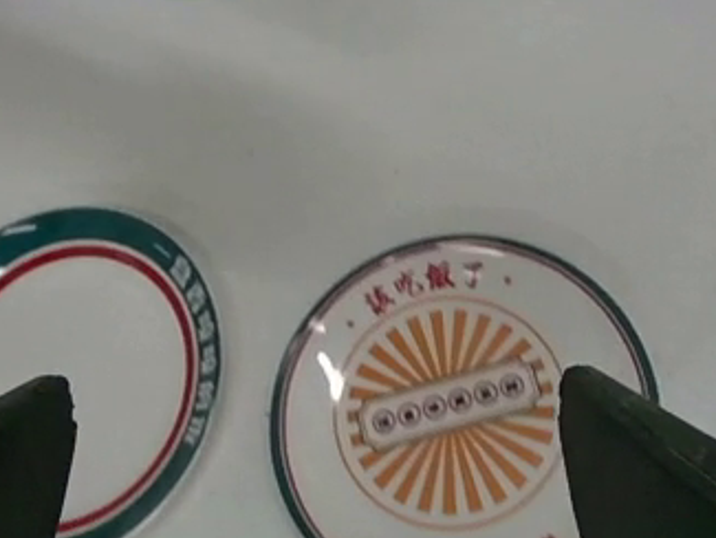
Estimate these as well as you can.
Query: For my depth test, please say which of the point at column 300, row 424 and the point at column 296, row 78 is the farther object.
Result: point at column 296, row 78
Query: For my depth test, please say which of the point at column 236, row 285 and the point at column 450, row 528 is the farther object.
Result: point at column 236, row 285
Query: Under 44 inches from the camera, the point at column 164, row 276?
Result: Yes.
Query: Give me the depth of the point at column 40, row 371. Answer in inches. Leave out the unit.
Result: 18.5
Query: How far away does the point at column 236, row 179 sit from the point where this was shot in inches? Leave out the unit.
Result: 19.4
